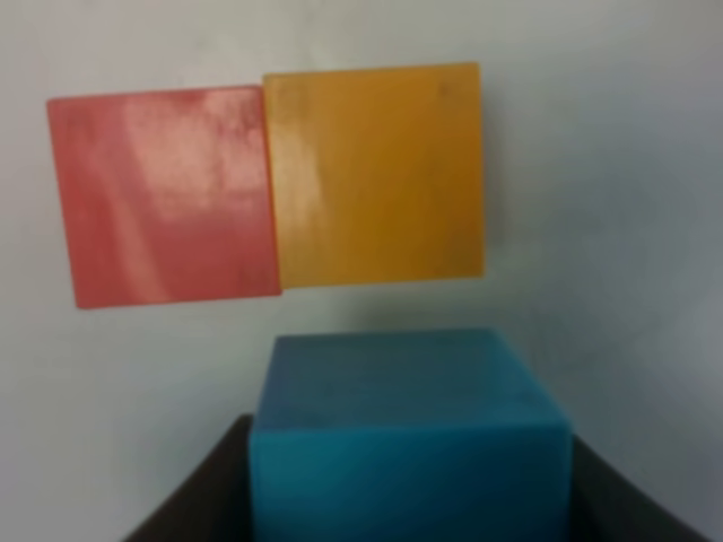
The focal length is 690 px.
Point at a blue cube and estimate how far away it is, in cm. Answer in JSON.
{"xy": [407, 435], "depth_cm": 10.3}
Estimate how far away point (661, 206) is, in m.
0.173
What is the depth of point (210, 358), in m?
0.178
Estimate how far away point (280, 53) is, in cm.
16.6
